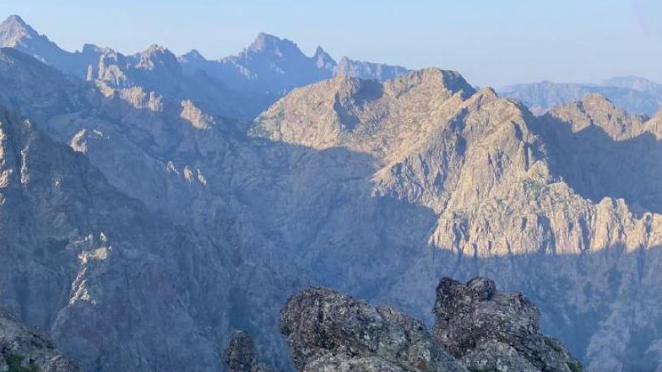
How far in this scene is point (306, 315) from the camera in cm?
3347

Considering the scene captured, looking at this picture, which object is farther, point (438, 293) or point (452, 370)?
point (438, 293)

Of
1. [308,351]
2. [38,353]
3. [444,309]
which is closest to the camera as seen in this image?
[308,351]

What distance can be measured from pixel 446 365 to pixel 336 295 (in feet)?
26.7

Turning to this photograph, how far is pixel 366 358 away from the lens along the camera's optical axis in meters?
26.2

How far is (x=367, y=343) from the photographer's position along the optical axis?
30.6m

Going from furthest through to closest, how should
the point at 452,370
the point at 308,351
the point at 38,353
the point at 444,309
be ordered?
the point at 38,353 → the point at 444,309 → the point at 308,351 → the point at 452,370

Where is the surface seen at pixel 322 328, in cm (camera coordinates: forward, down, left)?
(3244, 812, 50)

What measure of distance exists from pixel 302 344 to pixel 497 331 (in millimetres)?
11413

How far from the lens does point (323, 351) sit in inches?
1258

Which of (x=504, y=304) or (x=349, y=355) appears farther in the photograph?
(x=504, y=304)

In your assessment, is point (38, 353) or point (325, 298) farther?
point (38, 353)

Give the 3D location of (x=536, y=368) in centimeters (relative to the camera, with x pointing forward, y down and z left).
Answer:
(3056, 975, -1095)

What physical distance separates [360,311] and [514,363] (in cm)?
857

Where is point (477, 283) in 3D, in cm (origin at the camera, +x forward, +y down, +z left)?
(3853, 656, -983)

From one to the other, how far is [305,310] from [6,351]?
31.1 m

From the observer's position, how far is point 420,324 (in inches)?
1244

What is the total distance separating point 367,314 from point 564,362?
11.7 metres

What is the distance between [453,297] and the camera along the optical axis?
3891cm

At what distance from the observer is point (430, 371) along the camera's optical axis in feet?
89.3

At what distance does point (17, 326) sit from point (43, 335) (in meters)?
3.82

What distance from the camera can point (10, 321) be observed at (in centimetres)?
6301

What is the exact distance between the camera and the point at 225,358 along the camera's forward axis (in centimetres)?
4837
